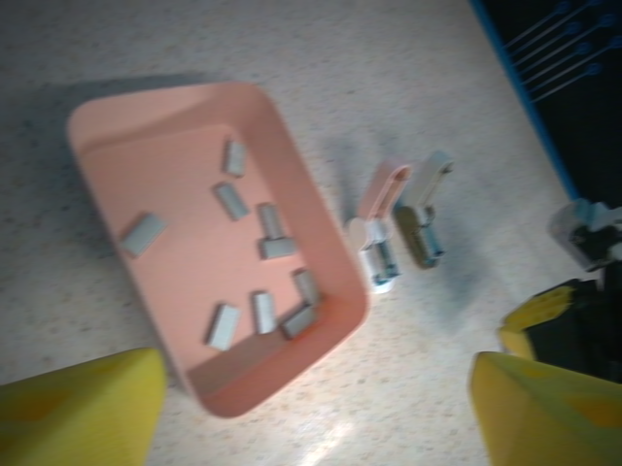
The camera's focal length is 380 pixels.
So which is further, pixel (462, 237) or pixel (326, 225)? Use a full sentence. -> Comparing how far pixel (462, 237) and pixel (326, 225) are from the camera, the farther is pixel (462, 237).
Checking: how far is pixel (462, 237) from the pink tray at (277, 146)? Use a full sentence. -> The real-world distance between pixel (462, 237) and the pink tray at (277, 146) is approximately 25 centimetres.
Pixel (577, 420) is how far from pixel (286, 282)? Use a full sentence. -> A string stretched from pixel (286, 282) to pixel (577, 420) would measure 22 centimetres.
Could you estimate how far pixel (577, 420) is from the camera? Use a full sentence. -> Pixel (577, 420) is at a depth of 6 centimetres.
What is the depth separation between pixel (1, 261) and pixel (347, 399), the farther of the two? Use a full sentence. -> How much farther pixel (347, 399) is than pixel (1, 261) from the camera: 9 centimetres.
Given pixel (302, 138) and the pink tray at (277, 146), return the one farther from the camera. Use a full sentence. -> Of pixel (302, 138) and the pink tray at (277, 146), the one farther from the camera is pixel (302, 138).
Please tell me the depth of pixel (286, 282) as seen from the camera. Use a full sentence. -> The range from the camera to pixel (286, 282) is 27 centimetres.
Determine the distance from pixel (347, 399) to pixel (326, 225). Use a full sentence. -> Between pixel (347, 399) and pixel (326, 225), the distance is 13 centimetres.
